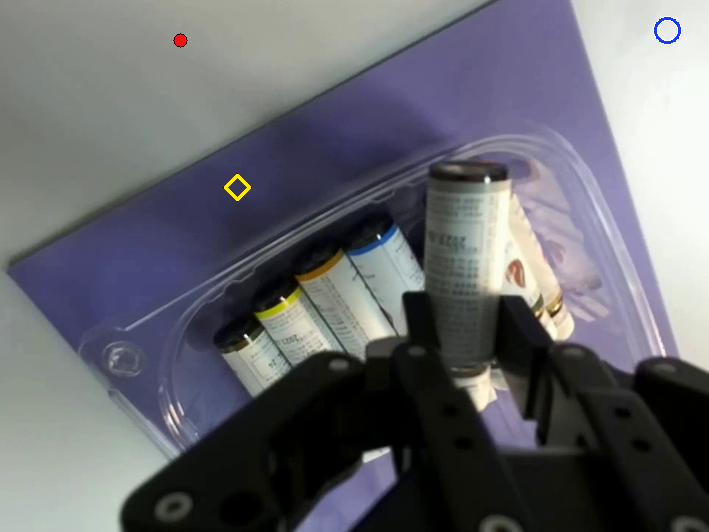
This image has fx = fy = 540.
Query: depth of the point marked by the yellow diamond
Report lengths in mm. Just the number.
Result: 229
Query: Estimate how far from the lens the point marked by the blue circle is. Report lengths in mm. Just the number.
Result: 212
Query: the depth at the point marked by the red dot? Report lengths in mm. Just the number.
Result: 207
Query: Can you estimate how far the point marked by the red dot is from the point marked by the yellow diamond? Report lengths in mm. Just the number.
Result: 59
